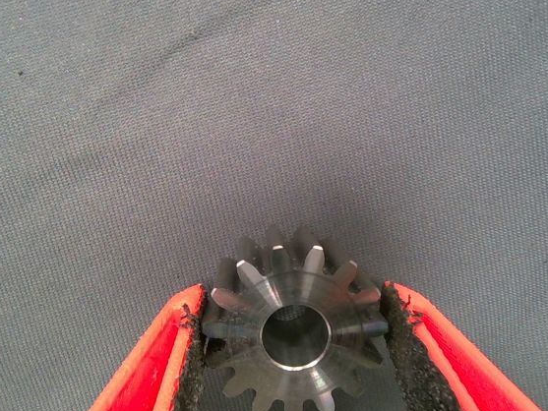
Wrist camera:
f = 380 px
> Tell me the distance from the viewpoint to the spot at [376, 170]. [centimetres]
About 10.8cm.
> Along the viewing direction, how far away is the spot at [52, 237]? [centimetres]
About 10.3cm.
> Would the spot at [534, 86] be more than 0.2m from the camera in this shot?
No.
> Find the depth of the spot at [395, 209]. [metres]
About 0.109m.
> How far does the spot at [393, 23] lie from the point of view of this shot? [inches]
About 4.1in.
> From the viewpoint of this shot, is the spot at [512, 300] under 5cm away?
No.
